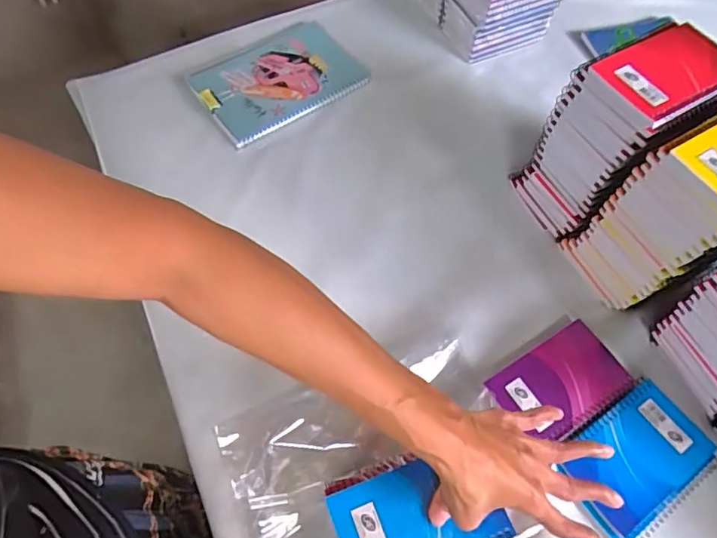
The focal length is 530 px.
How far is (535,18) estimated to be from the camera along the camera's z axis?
2.507ft

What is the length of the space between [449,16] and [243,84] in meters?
0.336

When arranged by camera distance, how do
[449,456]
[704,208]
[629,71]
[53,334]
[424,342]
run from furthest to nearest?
[53,334]
[424,342]
[629,71]
[704,208]
[449,456]

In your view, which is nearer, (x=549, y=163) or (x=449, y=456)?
(x=449, y=456)

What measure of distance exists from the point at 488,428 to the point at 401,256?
0.903 ft

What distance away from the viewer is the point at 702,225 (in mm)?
443

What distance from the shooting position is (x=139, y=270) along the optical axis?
0.927 feet

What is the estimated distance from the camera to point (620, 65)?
0.489m

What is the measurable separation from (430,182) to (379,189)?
6.4 cm

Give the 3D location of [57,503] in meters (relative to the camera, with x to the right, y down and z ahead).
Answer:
(-0.195, 0.151, 0.354)

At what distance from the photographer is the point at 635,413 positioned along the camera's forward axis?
52.6cm

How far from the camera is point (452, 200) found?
65.9 cm

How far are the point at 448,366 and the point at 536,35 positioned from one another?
21.70 inches

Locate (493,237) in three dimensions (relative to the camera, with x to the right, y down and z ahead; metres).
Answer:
(0.163, -0.039, 0.639)

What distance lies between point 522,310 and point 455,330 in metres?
0.081

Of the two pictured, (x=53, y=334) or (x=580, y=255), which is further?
(x=53, y=334)

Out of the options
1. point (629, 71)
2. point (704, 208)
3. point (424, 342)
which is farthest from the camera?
point (424, 342)

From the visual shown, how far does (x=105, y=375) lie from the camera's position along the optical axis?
1.463 m

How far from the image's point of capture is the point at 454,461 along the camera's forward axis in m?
0.367

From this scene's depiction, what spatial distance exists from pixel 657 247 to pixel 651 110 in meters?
0.127

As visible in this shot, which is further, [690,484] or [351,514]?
[690,484]

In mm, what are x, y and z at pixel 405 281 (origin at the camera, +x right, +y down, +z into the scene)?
(54, 14, 617)

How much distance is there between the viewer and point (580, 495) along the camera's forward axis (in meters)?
0.431
